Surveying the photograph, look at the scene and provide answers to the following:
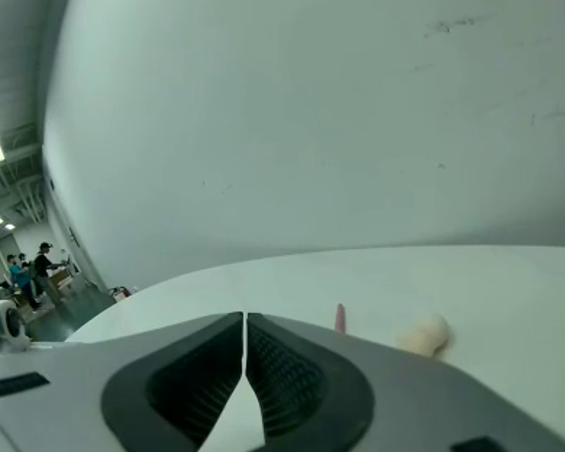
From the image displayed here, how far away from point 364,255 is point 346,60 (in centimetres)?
33.0

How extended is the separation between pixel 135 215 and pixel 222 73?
764mm

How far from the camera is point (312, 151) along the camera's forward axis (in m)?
0.384

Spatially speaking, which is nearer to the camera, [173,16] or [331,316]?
[331,316]

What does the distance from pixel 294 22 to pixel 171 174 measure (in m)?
0.516

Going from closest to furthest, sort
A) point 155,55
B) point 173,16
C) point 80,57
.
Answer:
point 173,16
point 155,55
point 80,57

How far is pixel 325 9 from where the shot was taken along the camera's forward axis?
256 millimetres

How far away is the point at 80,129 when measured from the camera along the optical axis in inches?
33.12

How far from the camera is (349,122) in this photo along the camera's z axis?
33.3cm

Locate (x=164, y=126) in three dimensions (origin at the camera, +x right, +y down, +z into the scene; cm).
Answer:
(-32.8, -28.0, 52.5)

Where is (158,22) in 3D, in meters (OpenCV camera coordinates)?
(-0.298, -0.520, 0.368)

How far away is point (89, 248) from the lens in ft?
6.184

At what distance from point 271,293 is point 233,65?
17.54 inches

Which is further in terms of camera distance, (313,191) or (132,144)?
(132,144)

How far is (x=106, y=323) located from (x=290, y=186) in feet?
1.874

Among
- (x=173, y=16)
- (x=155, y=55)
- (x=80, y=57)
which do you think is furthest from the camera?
(x=80, y=57)

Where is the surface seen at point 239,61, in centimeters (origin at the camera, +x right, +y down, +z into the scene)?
(-7.5, -32.0, 35.5)

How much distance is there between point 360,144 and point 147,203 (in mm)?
774

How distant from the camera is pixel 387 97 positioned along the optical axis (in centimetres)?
29.1

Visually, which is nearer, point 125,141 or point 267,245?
point 267,245

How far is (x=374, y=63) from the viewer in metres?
0.273

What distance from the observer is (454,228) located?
325 mm

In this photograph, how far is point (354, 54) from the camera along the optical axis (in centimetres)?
27.8
